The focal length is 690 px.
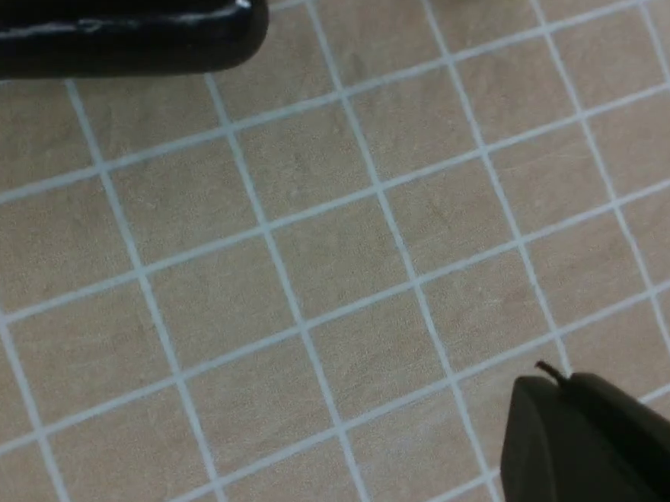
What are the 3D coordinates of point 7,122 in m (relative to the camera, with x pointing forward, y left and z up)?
(0.235, 0.114, 0.045)

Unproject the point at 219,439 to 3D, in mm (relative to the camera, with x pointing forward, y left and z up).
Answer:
(238, 40, -66)

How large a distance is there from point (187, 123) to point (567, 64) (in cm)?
16.7

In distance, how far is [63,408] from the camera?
0.225 m

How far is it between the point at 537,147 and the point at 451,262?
6.4 centimetres

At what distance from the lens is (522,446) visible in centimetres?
10.6

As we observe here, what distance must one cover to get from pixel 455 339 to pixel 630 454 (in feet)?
0.574

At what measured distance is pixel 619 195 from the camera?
0.302m

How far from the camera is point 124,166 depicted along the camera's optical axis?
24.4 cm

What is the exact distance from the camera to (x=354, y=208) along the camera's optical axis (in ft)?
0.874

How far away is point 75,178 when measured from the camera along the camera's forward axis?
238 millimetres

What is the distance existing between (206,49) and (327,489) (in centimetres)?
15.9

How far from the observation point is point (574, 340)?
28.4cm

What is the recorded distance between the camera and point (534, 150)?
29.4 centimetres

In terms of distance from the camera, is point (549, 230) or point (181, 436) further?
point (549, 230)

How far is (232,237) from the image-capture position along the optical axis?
0.822ft

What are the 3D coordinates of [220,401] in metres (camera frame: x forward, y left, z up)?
(0.240, 0.040, -0.053)

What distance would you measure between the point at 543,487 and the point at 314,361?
16.4cm

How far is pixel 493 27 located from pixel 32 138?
7.59 inches

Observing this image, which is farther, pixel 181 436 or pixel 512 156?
pixel 512 156
